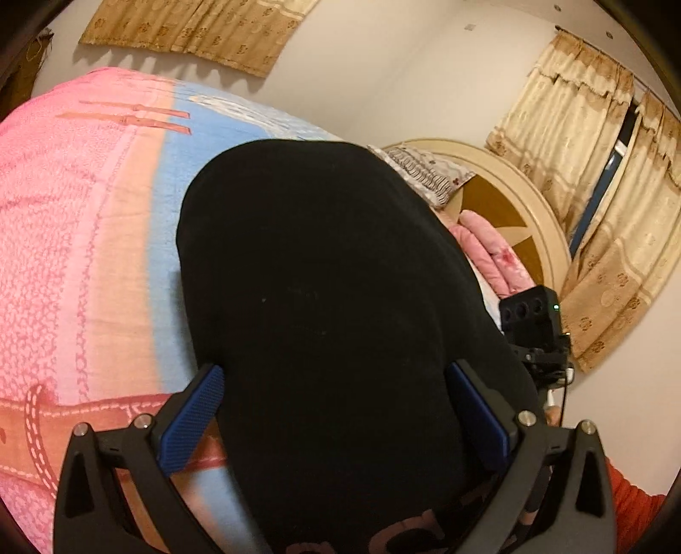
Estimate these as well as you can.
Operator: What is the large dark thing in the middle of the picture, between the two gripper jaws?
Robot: It is a piece of black fabric that looks like a garment.
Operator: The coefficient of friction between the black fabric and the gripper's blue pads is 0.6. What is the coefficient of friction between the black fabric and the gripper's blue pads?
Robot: The coefficient of friction is 0.6.
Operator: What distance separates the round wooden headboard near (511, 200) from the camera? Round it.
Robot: around 108 cm
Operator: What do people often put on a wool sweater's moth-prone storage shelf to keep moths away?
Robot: Cedar blocks or lavender sachets
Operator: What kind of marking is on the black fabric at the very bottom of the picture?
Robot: Pinkish-brown lettering
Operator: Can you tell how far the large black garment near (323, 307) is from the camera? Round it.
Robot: around 10 cm
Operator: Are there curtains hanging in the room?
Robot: Yes, there are curtains hanging in the room.
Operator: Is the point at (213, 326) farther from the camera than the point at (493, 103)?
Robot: no
